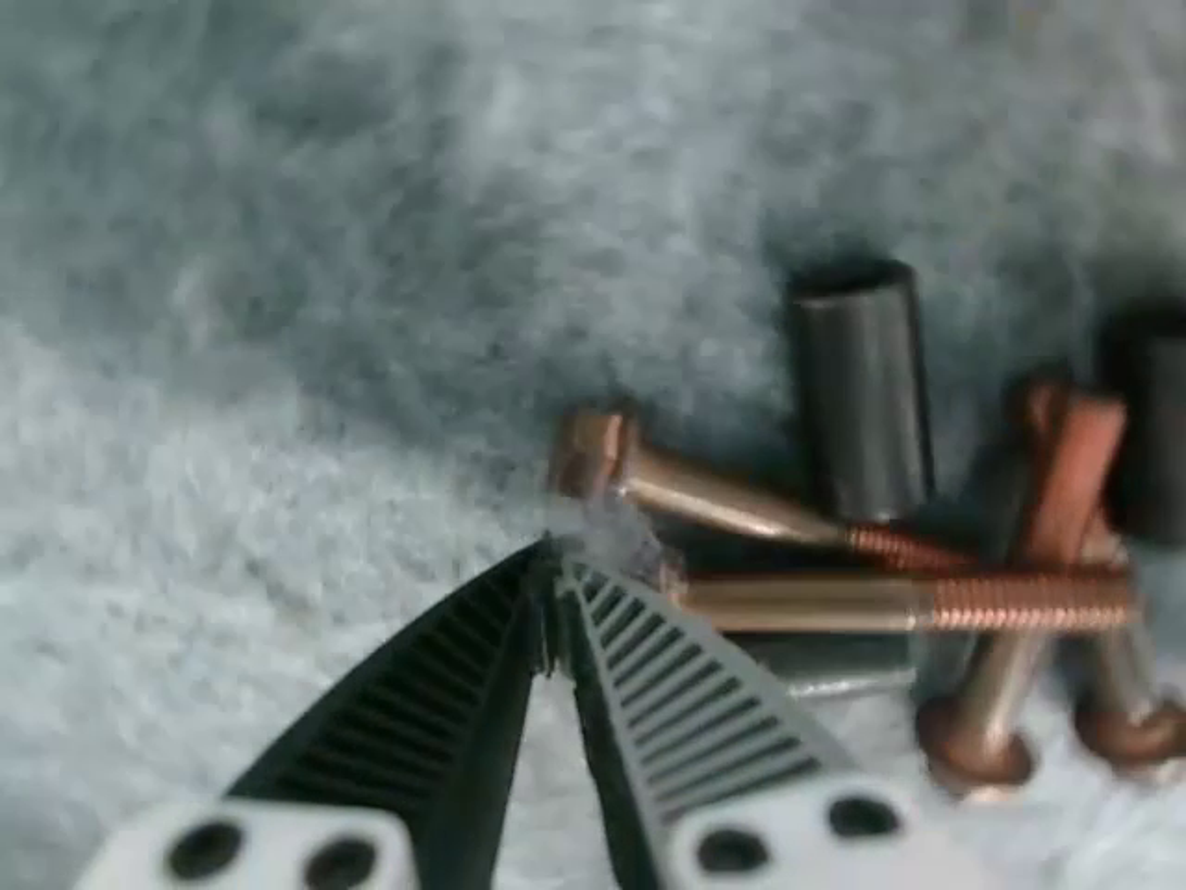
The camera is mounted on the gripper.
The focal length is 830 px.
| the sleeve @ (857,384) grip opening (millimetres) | 18 |
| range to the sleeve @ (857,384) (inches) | 4.6 |
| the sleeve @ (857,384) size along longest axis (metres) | 0.039 |
